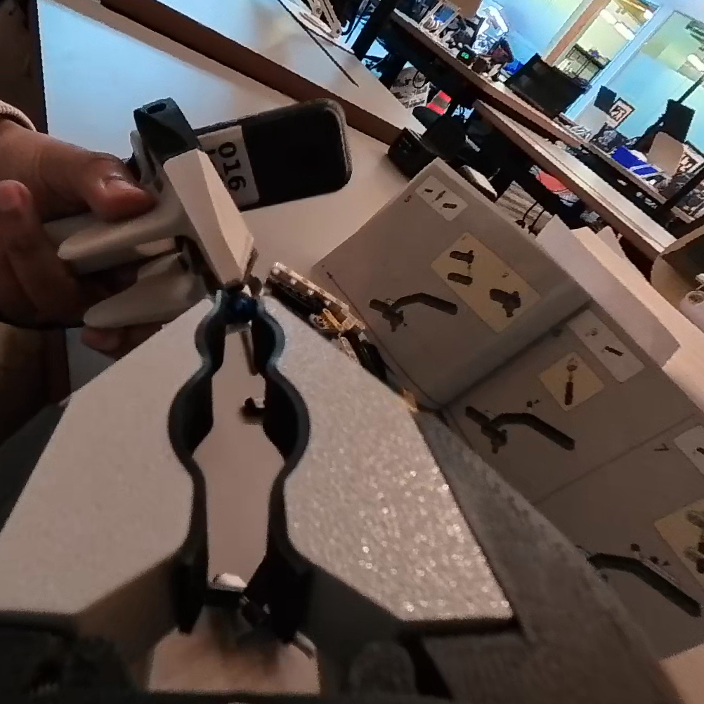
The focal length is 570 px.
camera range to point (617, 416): 379 mm.
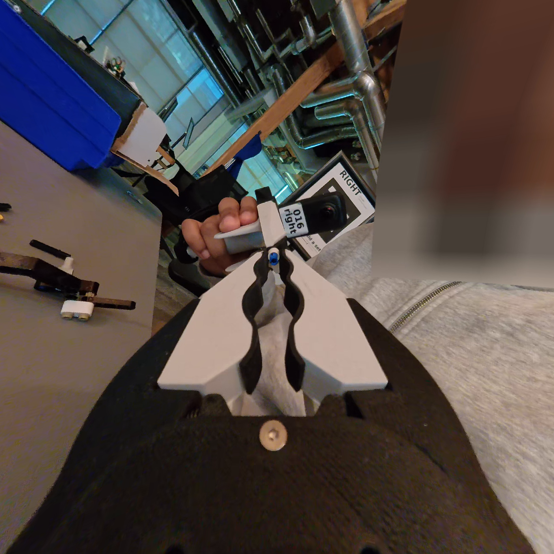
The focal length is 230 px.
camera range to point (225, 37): 3754 mm.
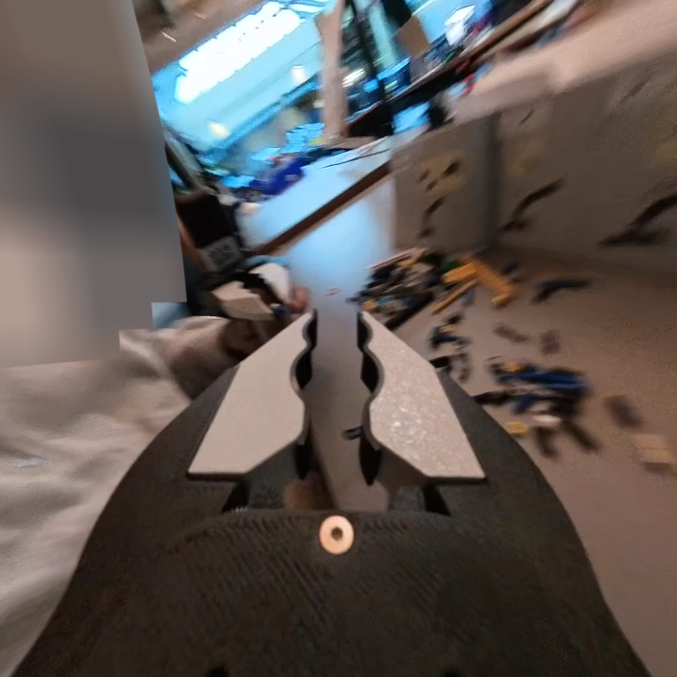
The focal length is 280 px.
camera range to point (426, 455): 68 mm.
